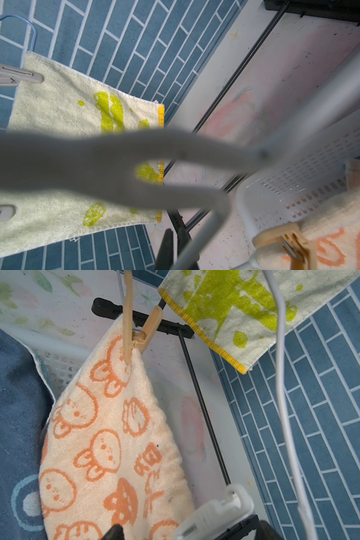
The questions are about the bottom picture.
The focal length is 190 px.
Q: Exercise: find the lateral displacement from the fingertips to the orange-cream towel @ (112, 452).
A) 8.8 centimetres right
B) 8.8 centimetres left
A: B
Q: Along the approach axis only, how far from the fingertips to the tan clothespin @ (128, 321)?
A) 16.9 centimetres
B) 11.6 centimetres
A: A
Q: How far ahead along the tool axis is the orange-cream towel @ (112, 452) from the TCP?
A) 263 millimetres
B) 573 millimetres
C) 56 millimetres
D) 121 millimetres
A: D
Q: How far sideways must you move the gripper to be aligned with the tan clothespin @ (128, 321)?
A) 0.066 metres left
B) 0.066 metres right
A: A
